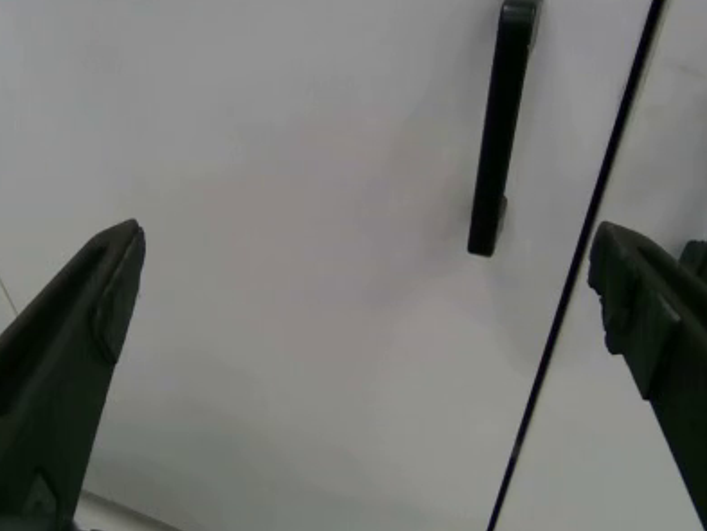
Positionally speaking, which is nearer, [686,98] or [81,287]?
[81,287]

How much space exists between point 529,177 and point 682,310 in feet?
0.478

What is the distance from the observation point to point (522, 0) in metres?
0.183

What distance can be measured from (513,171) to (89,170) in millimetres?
233

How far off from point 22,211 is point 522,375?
0.326 meters

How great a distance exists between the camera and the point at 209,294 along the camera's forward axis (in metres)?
0.359

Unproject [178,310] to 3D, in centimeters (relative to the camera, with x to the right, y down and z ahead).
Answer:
(-11.6, 3.0, 38.2)

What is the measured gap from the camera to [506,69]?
0.190 meters

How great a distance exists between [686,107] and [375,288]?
0.159m

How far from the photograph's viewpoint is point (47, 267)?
407 mm

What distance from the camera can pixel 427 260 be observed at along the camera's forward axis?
0.282m

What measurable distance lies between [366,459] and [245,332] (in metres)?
0.129

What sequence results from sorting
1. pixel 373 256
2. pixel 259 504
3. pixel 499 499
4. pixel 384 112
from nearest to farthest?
pixel 384 112 < pixel 373 256 < pixel 499 499 < pixel 259 504

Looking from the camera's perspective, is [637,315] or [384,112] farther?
[384,112]

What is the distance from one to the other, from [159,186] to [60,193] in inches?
3.19

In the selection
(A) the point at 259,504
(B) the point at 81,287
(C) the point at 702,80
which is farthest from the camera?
(A) the point at 259,504

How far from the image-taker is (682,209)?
0.227m

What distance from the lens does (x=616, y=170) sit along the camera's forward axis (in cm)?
22.5

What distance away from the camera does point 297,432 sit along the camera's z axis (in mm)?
421

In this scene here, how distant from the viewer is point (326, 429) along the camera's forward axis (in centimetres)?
40.7

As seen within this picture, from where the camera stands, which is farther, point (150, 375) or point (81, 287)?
point (150, 375)

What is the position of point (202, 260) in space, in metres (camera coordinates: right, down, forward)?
(-0.089, -0.003, 0.340)

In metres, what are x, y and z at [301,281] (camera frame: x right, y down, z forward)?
(-0.030, 0.009, 0.322)
